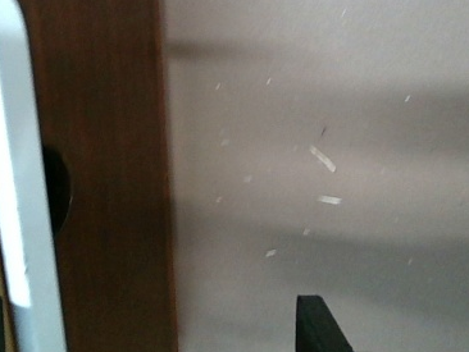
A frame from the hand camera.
Question: Looking down from my wrist, is the handle seen at (x=5, y=170) off to my left? Return a boolean.
Answer: true

